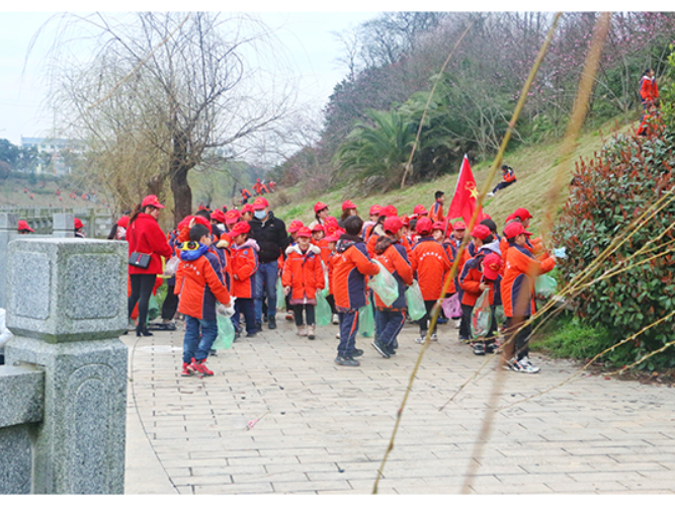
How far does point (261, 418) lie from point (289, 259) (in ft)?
14.0

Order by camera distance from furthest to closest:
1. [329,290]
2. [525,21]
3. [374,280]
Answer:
[525,21] > [329,290] > [374,280]

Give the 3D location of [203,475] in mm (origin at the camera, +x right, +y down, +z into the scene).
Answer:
(-820, 1364, 4323)

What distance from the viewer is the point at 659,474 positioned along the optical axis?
4.31 metres

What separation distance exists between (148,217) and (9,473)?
710 cm

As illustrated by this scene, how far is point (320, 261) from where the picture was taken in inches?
381

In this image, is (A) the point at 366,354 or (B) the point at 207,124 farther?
(B) the point at 207,124

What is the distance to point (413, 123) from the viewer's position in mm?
21276

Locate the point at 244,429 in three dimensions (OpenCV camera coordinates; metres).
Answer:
(-0.71, 1.34, 5.33)

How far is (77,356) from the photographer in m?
2.73

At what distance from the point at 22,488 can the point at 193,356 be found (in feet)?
14.4

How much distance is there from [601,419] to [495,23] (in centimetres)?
1829

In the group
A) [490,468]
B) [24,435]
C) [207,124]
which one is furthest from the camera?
[207,124]

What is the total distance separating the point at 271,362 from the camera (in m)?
7.96

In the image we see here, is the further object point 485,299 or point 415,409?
point 485,299

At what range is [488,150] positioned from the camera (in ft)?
70.4

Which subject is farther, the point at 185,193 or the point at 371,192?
the point at 371,192

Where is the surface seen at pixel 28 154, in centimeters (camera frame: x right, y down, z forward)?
(-646, -206, 1479)

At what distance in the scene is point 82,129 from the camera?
34.4 ft

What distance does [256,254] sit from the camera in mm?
9904

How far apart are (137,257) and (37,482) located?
6843 mm

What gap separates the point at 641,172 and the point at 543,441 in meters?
3.06

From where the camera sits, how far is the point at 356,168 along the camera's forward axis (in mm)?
23414
